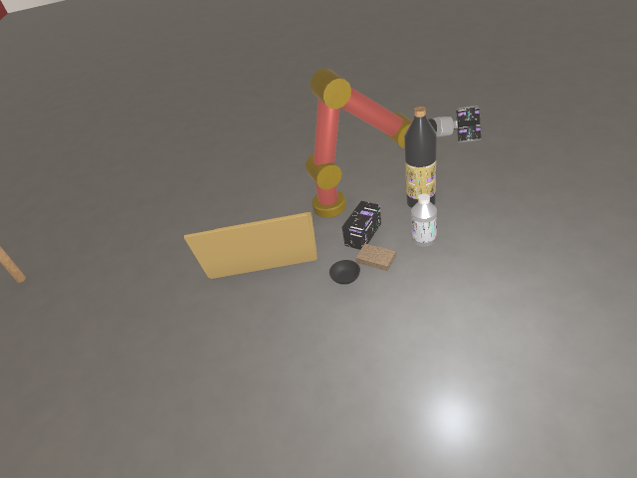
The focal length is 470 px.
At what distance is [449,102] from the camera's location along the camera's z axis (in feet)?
6.21

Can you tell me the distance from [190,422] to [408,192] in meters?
0.86

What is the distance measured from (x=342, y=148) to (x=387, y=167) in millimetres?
222

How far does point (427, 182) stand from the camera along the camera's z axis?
1354 millimetres

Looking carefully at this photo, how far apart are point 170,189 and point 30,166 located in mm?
794

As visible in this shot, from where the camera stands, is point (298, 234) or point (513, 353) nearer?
point (513, 353)

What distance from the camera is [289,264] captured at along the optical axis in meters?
1.32

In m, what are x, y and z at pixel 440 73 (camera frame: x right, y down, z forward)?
(0.550, -0.748, 2.103)

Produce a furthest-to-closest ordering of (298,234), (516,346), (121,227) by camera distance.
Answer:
(121,227) > (298,234) > (516,346)

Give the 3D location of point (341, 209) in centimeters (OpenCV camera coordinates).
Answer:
(7.3, -9.2, 145.6)

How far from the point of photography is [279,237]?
48.09 inches

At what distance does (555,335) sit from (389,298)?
1.252 feet

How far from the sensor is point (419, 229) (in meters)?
1.26

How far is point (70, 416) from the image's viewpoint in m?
1.07

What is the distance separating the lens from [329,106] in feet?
4.06

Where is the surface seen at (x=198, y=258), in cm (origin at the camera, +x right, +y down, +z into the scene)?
(-32.2, 5.2, 125.0)

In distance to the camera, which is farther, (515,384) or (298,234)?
(298,234)

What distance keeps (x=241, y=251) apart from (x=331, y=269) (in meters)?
0.25

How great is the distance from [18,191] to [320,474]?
5.604 ft

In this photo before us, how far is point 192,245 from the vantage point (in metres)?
1.20

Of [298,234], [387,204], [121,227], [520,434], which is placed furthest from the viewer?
[121,227]

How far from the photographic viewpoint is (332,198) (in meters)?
1.44

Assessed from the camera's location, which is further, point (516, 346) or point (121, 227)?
point (121, 227)
